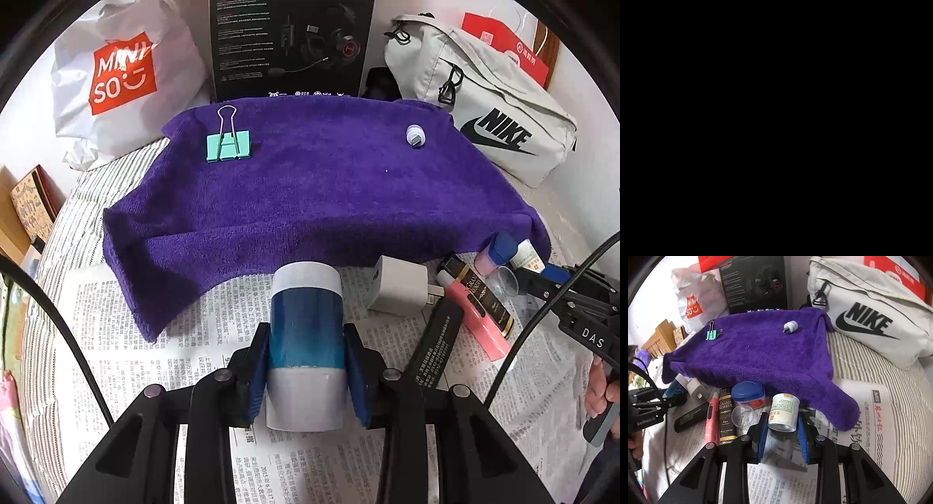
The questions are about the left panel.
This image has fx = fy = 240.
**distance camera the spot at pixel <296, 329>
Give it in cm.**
9.1

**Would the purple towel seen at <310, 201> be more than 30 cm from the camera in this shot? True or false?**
false

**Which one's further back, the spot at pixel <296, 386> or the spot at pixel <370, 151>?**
spot at pixel <370, 151>

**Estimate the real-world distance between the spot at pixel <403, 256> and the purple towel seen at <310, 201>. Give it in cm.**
7.7

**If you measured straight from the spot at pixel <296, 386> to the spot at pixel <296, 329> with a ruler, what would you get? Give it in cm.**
2.2

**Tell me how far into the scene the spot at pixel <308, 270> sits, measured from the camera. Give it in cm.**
10.4

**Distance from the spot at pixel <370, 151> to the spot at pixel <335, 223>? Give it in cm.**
14.9

